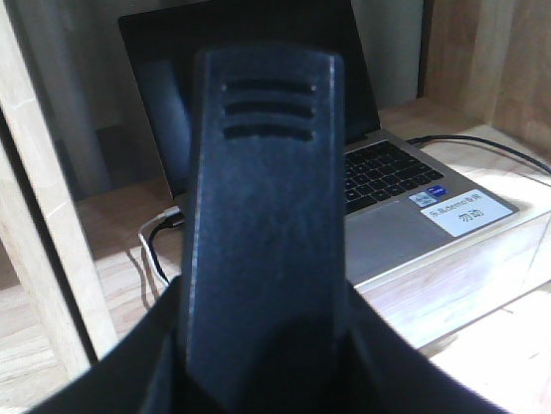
Question: Work out how far pixel (314,52) is from the camera's viewpoint. Report lengths in mm. Number only.
Answer: 95

Question: Work out how far the stapler @ (262,196) is from the camera's viewpoint. Report lengths in mm. Number only.
Answer: 92

Question: Work out how far pixel (355,245) is from the camera's viewpoint. Report lengths in mm. Number only.
Answer: 496

Question: Work out how far pixel (123,202) is from the camera's viewpoint. Report lengths in mm. Number only.
Answer: 607

Question: Work out how far pixel (240,406) is from the camera's viewpoint. Report lengths in mm. Number only.
Answer: 90

